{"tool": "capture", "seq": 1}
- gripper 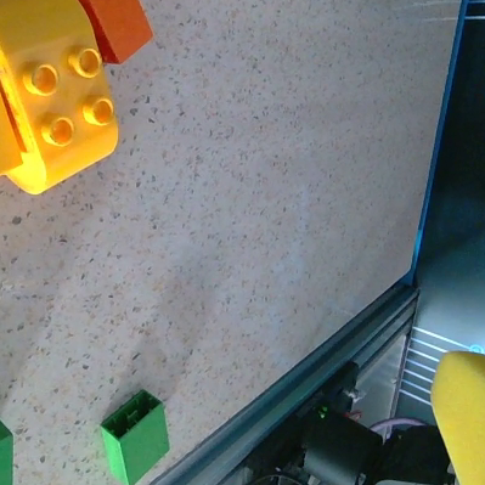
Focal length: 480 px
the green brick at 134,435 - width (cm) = 4
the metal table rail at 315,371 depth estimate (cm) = 45
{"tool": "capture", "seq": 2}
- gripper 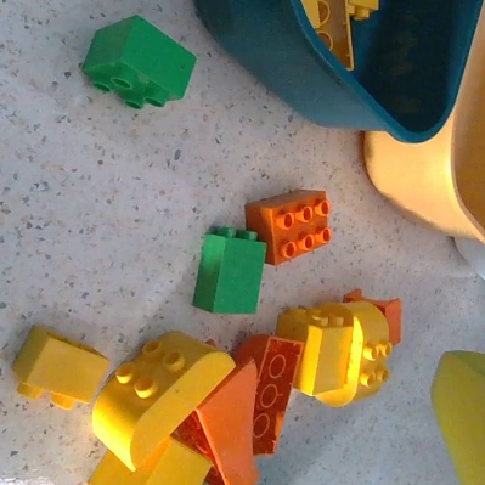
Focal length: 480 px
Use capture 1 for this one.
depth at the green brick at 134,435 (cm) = 24
